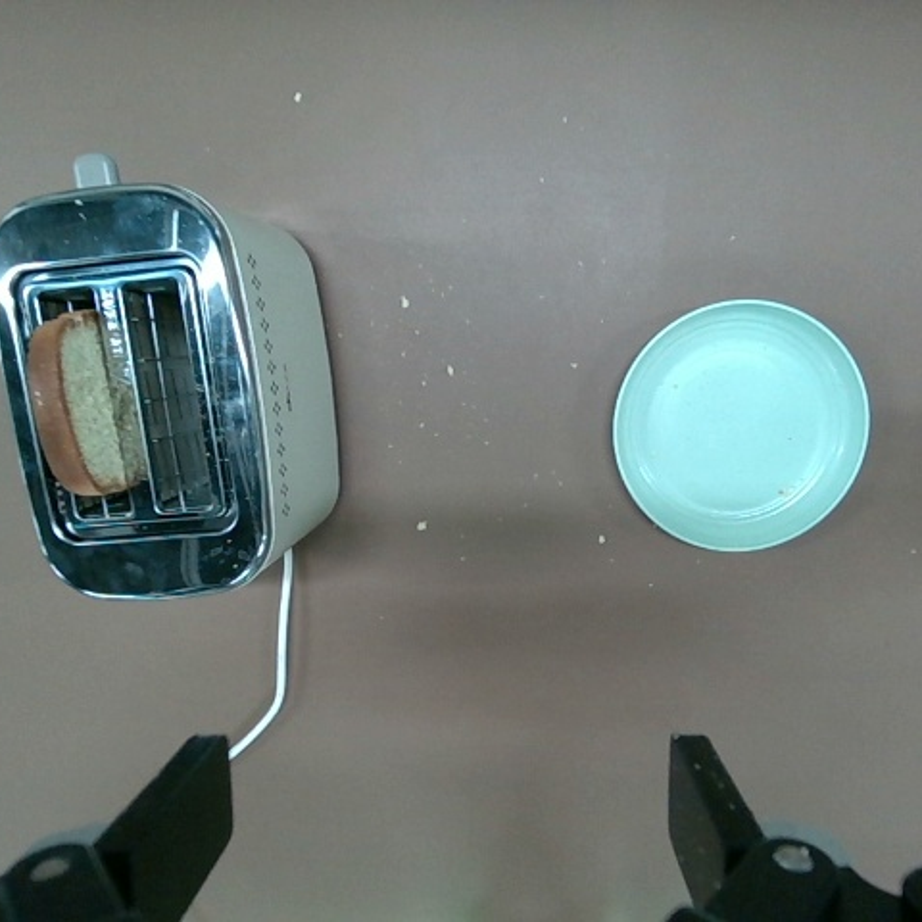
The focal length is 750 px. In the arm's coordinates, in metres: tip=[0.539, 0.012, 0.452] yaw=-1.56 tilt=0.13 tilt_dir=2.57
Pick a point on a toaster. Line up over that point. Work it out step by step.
Toaster: at (200, 292)
Spot straight below the gripper: (527, 435)
Offset right in the image ≈ -0.180 m
Offset up in the image ≈ 0.112 m
Image right, in the arm's axes = (cos(yaw), sin(yaw)) = (cos(-1.56), sin(-1.56)) = (0.011, -1.000)
Image up, in the arm's axes = (-sin(yaw), cos(yaw)) = (1.000, 0.011)
Move = offset right × image right + offset up × image up = -0.180 × (0.011, -1.000) + 0.112 × (1.000, 0.011) = (0.110, 0.181) m
Target = tip + move = (0.539, 0.012) + (0.110, 0.181) = (0.649, 0.193) m
Distance to move = √(0.110² + 0.181²) = 0.212 m
Lined up before moving (within 0.02 m)? 0.212 ≥ 0.02, so no
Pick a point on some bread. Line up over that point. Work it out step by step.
Bread: at (85, 417)
Spot straight below the gripper: (527, 435)
Offset right in the image ≈ -0.238 m
Offset up in the image ≈ 0.045 m
Image right, in the arm's axes = (cos(yaw), sin(yaw)) = (cos(-1.56), sin(-1.56)) = (0.011, -1.000)
Image up, in the arm's axes = (-sin(yaw), cos(yaw)) = (1.000, 0.011)
Move = offset right × image right + offset up × image up = -0.238 × (0.011, -1.000) + 0.045 × (1.000, 0.011) = (0.042, 0.238) m
Target = tip + move = (0.539, 0.012) + (0.042, 0.238) = (0.581, 0.250) m
Distance to move = √(0.042² + 0.238²) = 0.242 m
Lined up before moving (within 0.02 m)? 0.242 ≥ 0.02, so no
